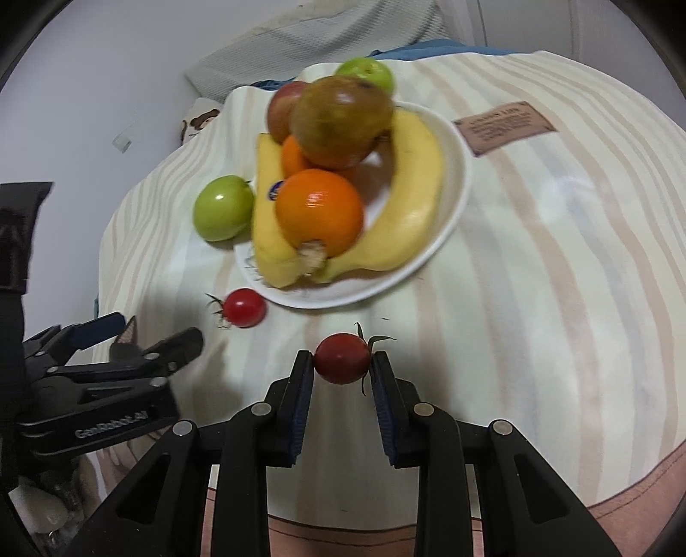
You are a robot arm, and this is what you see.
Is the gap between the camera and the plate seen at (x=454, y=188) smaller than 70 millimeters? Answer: No.
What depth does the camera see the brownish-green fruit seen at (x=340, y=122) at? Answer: 11.4 centimeters.
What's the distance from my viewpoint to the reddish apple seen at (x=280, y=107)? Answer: 16.7 centimeters.
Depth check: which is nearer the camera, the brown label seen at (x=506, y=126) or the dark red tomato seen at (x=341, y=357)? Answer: The dark red tomato.
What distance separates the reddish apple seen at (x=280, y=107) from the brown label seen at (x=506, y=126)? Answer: 17.4 centimeters.
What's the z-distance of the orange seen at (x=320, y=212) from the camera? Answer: 13.0 centimeters.
